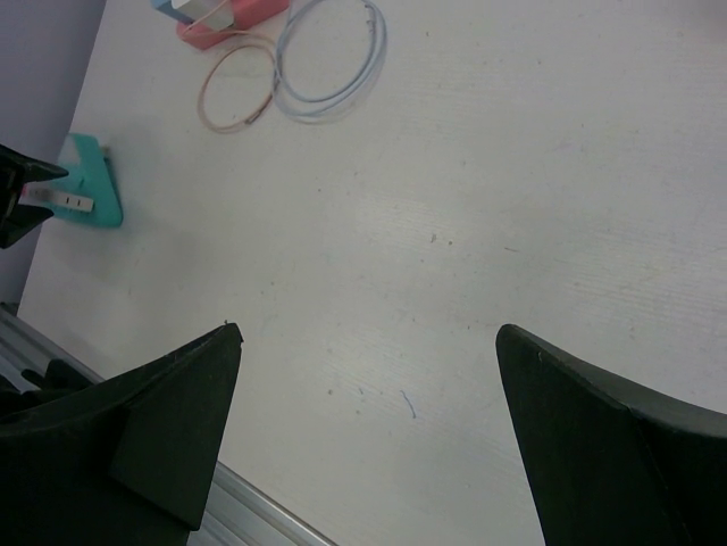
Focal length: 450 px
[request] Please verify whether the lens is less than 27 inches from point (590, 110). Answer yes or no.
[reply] yes
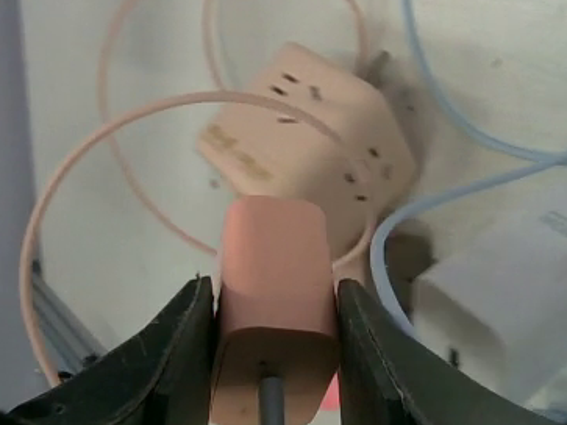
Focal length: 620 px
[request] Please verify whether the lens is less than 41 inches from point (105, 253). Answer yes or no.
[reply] yes
